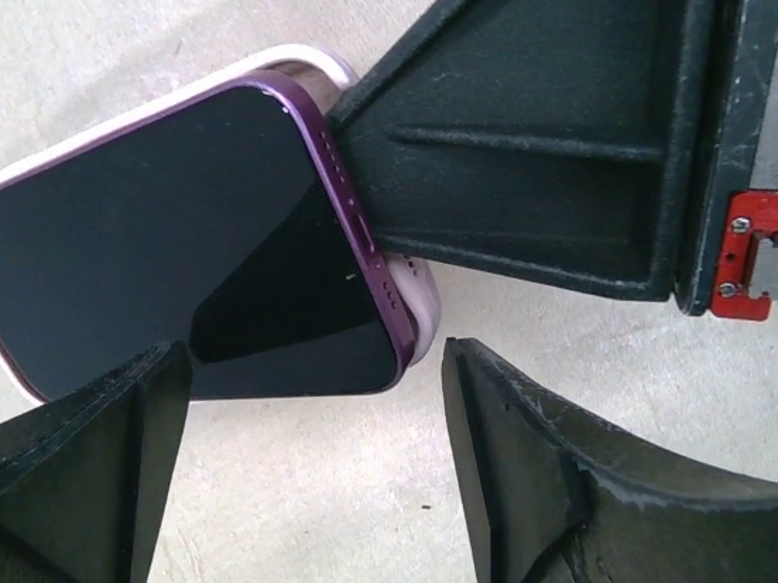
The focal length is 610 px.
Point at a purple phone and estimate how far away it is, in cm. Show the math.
Position in the image: (171, 230)
Edges: (104, 128), (221, 397)
Apparent size = sqrt((221 - 104)^2 + (397 - 128)^2) = 293 px
Physical size ≈ 6.6 cm
Depth = focal length * physical size / apparent size = 610 * 6.6 / 293 = 13.7 cm
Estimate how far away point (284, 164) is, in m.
0.11
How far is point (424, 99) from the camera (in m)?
0.11
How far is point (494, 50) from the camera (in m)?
0.10
